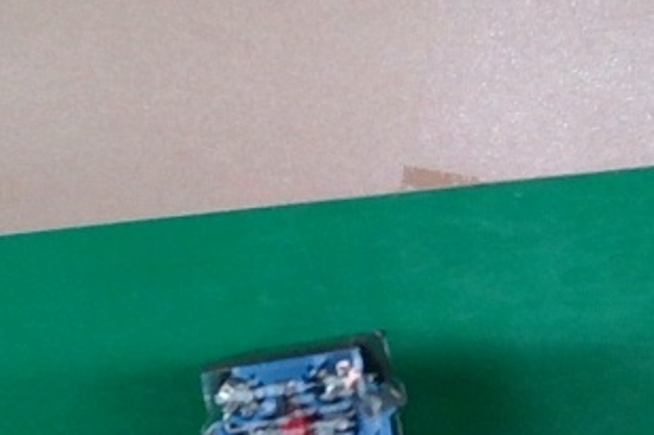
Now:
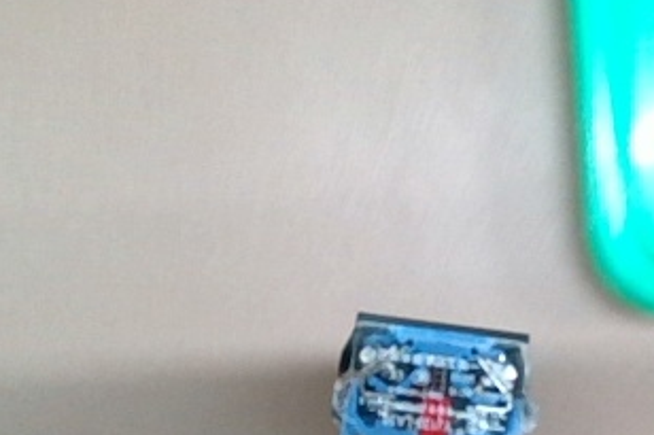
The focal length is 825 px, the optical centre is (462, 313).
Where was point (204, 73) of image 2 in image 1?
out of view
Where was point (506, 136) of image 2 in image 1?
out of view
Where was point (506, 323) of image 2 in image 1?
out of view
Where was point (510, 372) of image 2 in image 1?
moved
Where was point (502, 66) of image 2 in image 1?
out of view
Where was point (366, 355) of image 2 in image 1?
moved
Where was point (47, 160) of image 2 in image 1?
out of view
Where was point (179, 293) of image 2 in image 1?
out of view
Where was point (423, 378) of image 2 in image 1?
moved
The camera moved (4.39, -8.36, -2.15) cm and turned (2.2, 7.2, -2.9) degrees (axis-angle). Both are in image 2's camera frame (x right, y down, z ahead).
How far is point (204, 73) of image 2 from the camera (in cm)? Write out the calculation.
Same point in image 1: out of view, so can't triangulate
Estimated depth ≈ 26.4 cm
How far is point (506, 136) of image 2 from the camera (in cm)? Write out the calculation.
Same point in image 1: out of view, so can't triangulate
Estimated depth ≈ 26.7 cm
